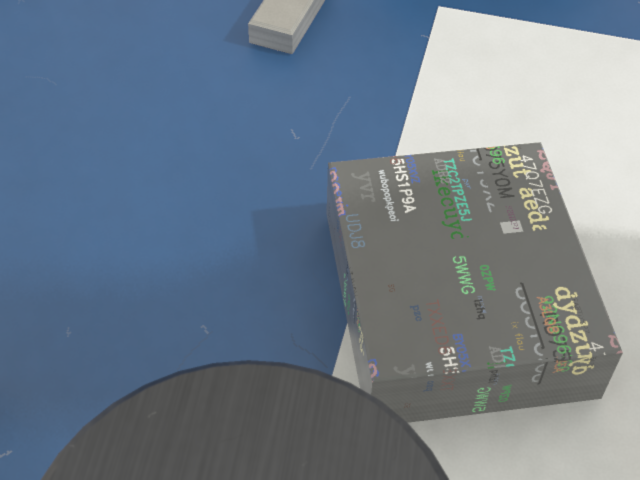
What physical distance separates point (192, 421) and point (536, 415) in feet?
0.56

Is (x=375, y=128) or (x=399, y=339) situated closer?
(x=399, y=339)

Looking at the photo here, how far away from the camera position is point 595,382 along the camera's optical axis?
11.62 inches

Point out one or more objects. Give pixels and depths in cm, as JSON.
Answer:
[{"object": "box", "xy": [466, 283], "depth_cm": 29.7}]

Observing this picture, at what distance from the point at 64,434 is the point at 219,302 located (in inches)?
2.53

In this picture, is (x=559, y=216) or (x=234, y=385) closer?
(x=234, y=385)

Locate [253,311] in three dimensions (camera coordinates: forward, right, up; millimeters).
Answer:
(324, -22, -23)

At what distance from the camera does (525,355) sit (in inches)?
11.09

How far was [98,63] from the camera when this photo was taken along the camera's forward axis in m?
0.40

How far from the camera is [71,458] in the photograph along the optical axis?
15.0 centimetres

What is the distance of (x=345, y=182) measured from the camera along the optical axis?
0.32 meters

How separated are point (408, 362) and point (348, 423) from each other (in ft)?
0.42

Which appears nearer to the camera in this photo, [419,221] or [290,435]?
[290,435]

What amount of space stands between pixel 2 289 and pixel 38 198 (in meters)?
0.04

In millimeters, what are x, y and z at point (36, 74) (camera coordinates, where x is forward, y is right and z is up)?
(393, -111, 65)

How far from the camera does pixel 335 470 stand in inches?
5.90

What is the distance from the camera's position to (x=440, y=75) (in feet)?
1.29

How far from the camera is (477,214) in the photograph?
314 millimetres
